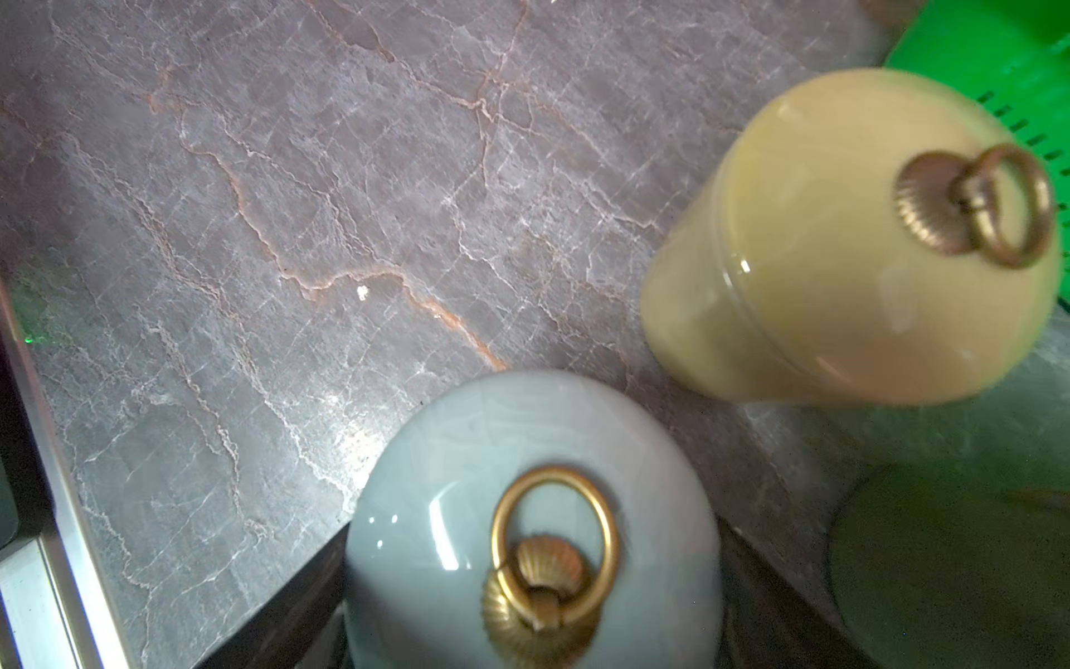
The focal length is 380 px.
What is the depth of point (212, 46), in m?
0.21
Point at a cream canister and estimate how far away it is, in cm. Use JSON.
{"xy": [839, 260], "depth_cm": 8.2}
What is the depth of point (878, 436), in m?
0.16
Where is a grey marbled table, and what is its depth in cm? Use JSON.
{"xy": [288, 202], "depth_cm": 19.1}
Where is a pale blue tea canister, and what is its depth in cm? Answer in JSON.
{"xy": [520, 520], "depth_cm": 6.5}
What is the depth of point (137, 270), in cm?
18.7
